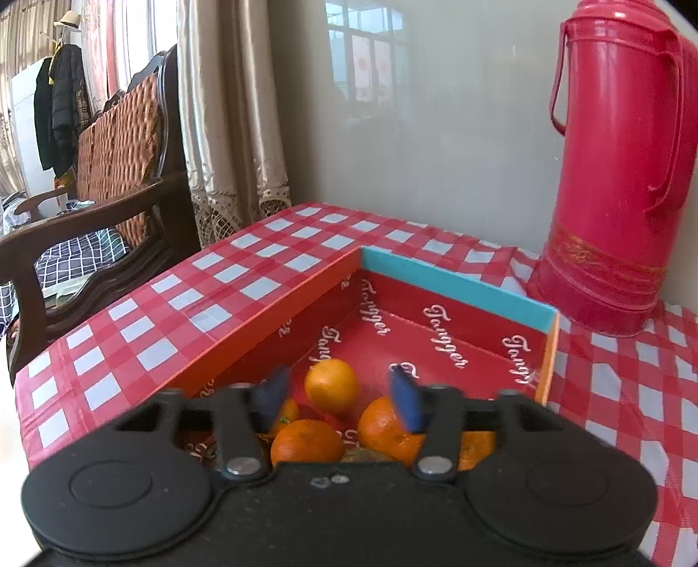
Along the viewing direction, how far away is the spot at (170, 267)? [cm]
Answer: Somewhere near 67.8 cm.
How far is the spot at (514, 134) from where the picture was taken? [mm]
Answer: The camera is 335 mm from the spot at (514, 134).
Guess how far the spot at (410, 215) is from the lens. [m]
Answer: Approximately 0.495 m.
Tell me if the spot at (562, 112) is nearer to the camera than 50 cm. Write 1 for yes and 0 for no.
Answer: 1
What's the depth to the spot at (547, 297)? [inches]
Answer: Approximately 11.3 in.
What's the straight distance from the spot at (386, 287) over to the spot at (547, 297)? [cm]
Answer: Around 17.6 cm.
